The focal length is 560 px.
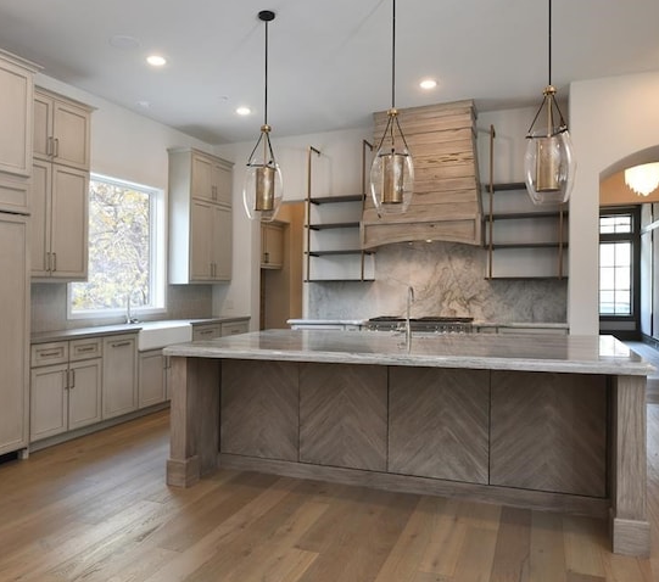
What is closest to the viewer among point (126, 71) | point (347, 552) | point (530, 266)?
point (347, 552)

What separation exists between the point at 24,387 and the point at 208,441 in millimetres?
1391

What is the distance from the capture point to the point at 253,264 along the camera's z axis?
22.7 ft

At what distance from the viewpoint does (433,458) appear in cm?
316

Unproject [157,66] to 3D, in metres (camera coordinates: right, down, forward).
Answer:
(-1.42, -1.86, 4.50)

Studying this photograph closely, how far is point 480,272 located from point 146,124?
12.7 ft

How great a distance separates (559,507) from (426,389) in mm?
889

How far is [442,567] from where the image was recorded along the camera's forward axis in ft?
7.79

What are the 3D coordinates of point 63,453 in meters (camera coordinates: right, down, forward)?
(-1.91, 1.17, 3.99)

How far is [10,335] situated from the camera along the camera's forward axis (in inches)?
144

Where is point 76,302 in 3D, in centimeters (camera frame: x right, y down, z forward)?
(-229, 10, 499)

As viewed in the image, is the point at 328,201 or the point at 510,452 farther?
the point at 328,201

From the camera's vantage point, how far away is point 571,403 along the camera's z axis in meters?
2.94

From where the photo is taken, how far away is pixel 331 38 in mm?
4058

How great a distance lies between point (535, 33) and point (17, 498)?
451 cm

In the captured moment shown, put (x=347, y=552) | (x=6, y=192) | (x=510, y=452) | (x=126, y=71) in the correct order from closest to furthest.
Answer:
1. (x=347, y=552)
2. (x=510, y=452)
3. (x=6, y=192)
4. (x=126, y=71)

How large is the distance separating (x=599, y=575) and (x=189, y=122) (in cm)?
549

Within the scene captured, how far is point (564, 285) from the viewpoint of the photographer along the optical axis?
5676 mm

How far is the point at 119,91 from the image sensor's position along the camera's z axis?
16.6 ft

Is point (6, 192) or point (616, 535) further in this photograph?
point (6, 192)

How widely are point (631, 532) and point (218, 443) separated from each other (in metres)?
2.31

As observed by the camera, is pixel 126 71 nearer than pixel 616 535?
No

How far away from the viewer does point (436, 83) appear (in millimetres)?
4971
